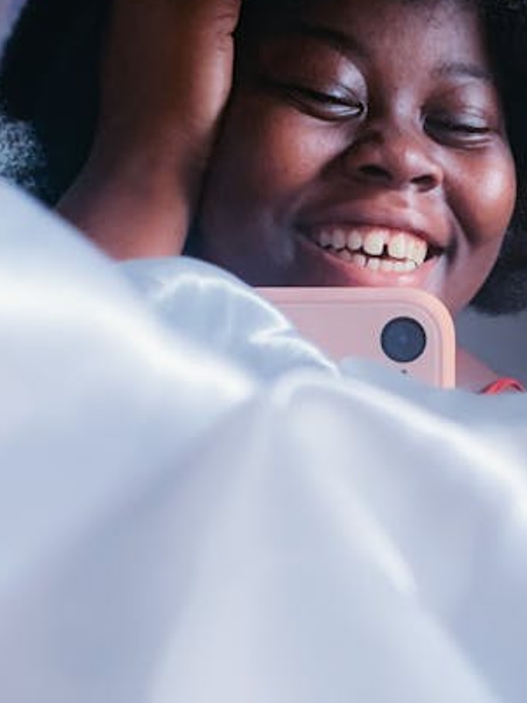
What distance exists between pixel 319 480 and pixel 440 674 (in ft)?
0.16

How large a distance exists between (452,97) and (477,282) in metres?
0.09

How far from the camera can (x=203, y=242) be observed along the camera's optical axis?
0.86m

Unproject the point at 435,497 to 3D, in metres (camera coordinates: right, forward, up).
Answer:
(0.03, 0.40, -0.03)

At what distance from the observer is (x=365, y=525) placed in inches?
14.1

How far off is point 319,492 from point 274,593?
2cm

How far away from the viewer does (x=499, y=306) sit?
908 millimetres

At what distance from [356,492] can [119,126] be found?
51 cm

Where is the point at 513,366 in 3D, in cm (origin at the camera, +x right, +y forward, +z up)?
(12, 92, -1)

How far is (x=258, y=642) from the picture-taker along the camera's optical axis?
1.12ft

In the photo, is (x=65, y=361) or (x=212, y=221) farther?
(x=212, y=221)

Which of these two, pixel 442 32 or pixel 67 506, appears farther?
pixel 442 32

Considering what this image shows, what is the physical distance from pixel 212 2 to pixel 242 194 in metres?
0.08

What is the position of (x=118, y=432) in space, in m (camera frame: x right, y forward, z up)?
(-0.03, 0.39, -0.02)

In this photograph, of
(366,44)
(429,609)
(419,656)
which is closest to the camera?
(419,656)

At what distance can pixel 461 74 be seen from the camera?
0.85 meters

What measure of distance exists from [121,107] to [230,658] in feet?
1.84

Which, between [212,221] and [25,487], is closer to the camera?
[25,487]

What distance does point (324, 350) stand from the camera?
784mm

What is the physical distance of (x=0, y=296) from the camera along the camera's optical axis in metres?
0.41

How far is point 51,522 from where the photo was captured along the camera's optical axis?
0.38 metres

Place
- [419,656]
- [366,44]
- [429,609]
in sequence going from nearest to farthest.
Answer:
1. [419,656]
2. [429,609]
3. [366,44]

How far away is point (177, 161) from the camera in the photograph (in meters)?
0.86
